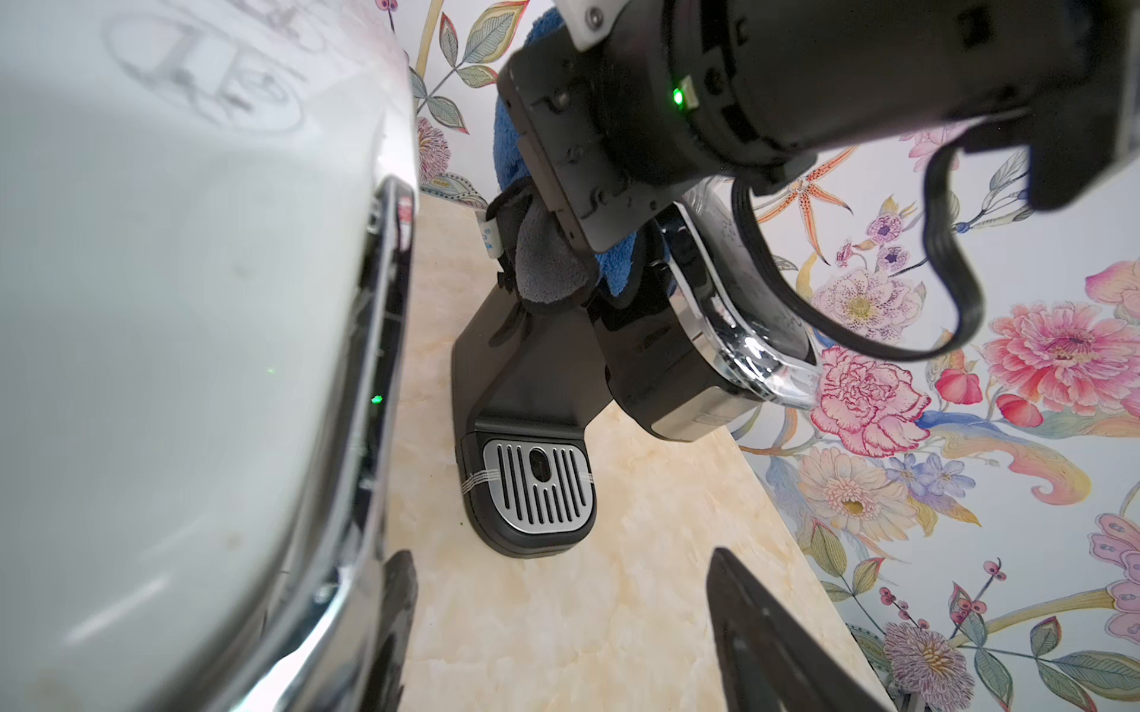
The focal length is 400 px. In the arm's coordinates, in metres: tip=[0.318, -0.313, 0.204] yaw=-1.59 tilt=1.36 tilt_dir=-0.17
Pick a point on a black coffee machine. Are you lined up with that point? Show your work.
Black coffee machine: pixel (536, 369)
Spot straight below the gripper: (345, 703)
Offset right in the picture ≈ 0.040 m
Offset up in the picture ≈ 0.162 m
Picture right, in the arm's axes = (cos(yaw), sin(yaw)) = (cos(-1.59), sin(-1.59)) = (-0.019, -1.000)
Picture up, in the arm's axes = (-sin(yaw), cos(yaw)) = (1.000, -0.019)
Move = offset right × picture right + offset up × picture up = 0.040 × (-0.019, -1.000) + 0.162 × (1.000, -0.019) = (0.161, -0.043) m
Target = tip + move = (0.318, -0.313) + (0.161, -0.043) = (0.479, -0.356) m
Distance to move = √(0.161² + (-0.043)²) = 0.167 m
Lined up (within 0.02 m)? 0.167 ≥ 0.02, so no
